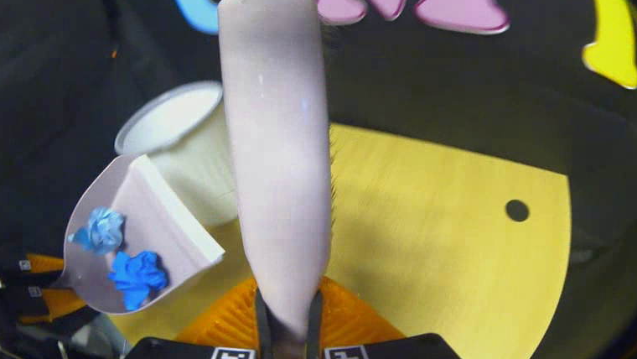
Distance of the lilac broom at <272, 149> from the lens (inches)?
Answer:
The depth is 3.2 inches.
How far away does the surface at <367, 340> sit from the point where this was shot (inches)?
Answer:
Estimated at 3.1 inches.
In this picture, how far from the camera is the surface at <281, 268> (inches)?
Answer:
Approximately 3.8 inches.
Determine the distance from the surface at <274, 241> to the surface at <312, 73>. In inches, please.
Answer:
It comes to 2.5 inches.
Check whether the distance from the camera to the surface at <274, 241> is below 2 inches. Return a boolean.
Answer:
false
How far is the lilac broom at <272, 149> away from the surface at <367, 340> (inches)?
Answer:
Looks like 3.2 inches.
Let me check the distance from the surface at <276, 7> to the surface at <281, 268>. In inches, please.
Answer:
That's roughly 4.0 inches.
